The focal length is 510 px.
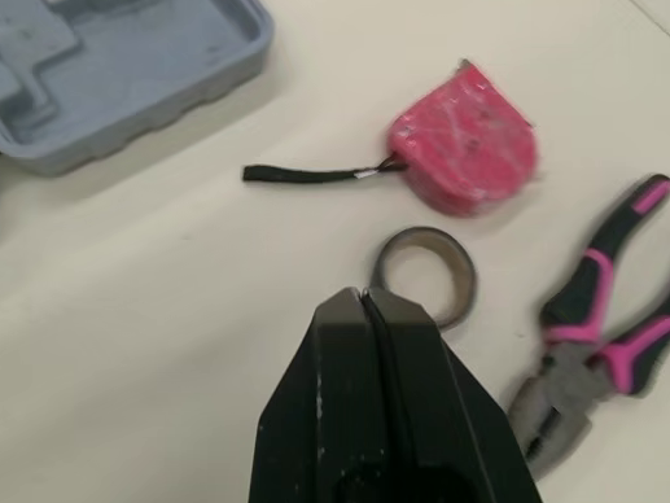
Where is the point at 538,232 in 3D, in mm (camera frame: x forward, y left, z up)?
(216, -86, 8)

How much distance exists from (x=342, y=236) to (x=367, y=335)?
5.07 inches

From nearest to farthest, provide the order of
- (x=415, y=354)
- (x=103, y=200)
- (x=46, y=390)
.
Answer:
(x=415, y=354), (x=46, y=390), (x=103, y=200)

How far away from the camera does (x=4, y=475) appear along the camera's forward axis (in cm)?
15.2

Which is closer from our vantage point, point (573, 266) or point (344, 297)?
point (344, 297)

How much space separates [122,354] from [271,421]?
0.13 m

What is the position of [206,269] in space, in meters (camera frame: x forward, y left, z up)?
(0.187, 0.048, -0.007)

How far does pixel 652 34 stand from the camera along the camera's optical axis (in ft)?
0.91

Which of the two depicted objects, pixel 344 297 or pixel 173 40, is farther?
pixel 173 40

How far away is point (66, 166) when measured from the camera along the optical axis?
0.19m

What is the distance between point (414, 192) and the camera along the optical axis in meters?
0.21

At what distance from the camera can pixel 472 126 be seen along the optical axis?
0.21 metres

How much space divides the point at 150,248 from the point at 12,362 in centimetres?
5.9

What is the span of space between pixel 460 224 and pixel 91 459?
0.16 m

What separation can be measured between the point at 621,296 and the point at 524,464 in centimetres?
17.6

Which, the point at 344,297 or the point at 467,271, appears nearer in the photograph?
the point at 344,297

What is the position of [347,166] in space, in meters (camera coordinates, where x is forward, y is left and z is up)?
(0.213, -0.005, 0.035)

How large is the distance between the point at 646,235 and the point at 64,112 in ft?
0.81

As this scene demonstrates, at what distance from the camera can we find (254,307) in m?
0.18

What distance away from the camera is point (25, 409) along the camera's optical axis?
0.16 metres

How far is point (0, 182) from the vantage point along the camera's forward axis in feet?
0.61

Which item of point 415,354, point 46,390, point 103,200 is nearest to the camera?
point 415,354

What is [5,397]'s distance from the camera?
0.526 feet
